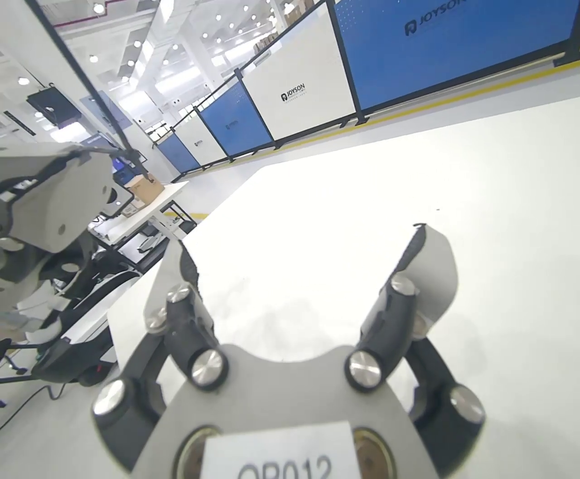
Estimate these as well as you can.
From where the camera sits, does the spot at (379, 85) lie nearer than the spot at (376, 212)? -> Nope
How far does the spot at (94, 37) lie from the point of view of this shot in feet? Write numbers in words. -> Thirteen feet
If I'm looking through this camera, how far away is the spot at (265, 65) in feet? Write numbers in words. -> Eight feet
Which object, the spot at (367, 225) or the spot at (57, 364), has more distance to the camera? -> The spot at (57, 364)
